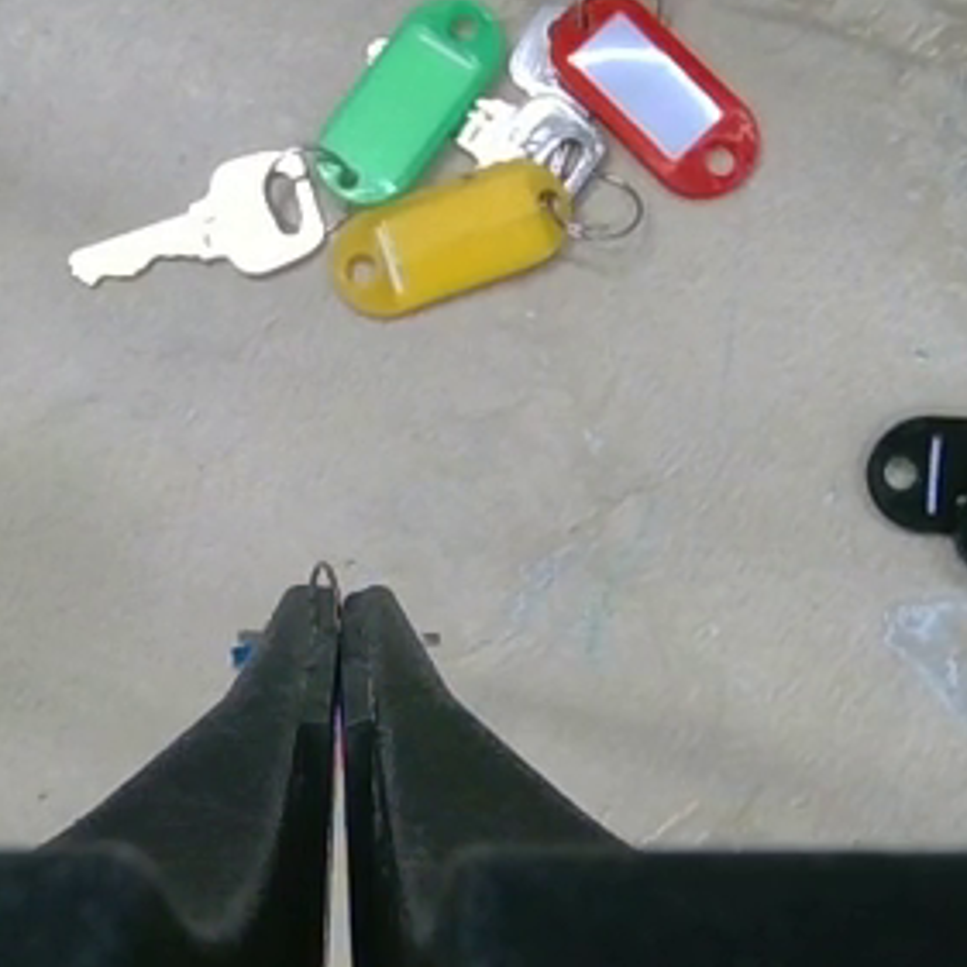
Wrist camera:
Moving sideways, through which edge could the red tag located at [665, 108] leave the frame after the shorter trip: left or right?
Right.
Suppose the robot spins its wrist half a turn around the camera's viewing axis. Would the green tag located at [407, 108] then appear right or left of the silver key located at [232, 221]?
Left.
Using only one horizontal arrow key, which one, right or left, walks a crosshair from the red tag located at [665, 108] onto the silver key located at [232, 221]?
Left.
